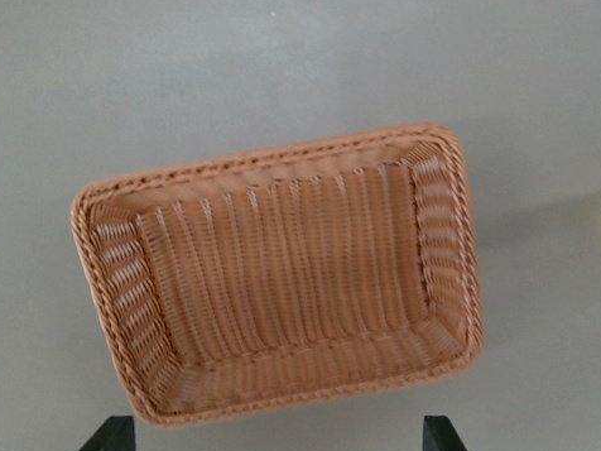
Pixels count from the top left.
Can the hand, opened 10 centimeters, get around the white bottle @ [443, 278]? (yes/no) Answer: No white bottle in view, so I can't say.
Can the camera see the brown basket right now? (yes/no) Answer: yes
